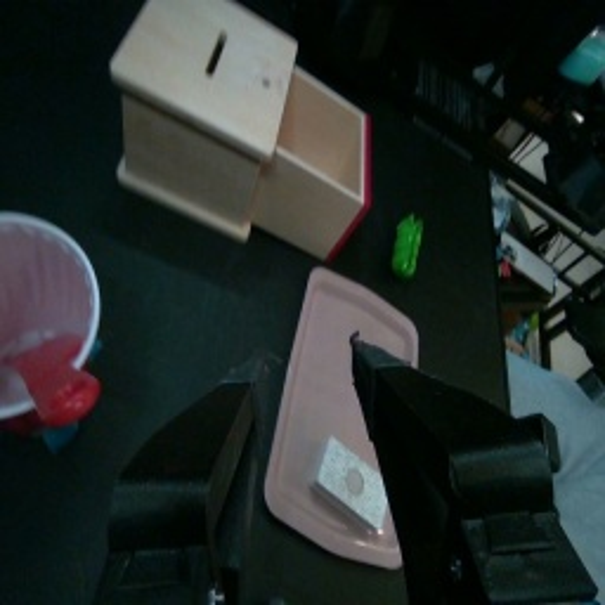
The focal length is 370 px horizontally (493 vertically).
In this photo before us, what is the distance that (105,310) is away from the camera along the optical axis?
1.158 ft

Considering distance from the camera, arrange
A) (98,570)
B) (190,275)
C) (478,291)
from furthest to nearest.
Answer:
(478,291), (190,275), (98,570)

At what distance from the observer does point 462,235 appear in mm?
574

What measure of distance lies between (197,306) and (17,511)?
19.1 cm

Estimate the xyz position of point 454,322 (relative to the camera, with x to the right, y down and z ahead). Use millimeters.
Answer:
(204, 18, 499)

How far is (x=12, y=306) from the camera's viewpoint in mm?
317

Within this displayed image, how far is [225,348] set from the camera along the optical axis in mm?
379

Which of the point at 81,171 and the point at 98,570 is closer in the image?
the point at 98,570

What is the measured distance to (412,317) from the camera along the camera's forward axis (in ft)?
1.56

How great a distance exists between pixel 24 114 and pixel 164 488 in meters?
0.47

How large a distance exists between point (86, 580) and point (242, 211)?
287mm

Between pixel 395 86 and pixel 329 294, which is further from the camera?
pixel 395 86

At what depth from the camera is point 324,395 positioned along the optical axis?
39.3 centimetres

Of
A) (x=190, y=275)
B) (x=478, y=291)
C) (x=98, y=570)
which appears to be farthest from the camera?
(x=478, y=291)

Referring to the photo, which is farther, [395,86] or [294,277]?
[395,86]

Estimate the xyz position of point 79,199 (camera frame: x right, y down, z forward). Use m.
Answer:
(-0.236, -0.083, 0.386)

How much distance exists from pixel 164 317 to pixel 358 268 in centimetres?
24.0

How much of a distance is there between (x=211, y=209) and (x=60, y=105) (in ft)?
0.65

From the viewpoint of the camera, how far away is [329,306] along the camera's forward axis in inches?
17.34

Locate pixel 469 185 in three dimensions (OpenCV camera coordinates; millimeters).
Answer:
(283, -154, 631)

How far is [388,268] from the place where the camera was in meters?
0.50

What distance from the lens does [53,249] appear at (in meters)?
0.31

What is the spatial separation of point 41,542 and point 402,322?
0.39 metres
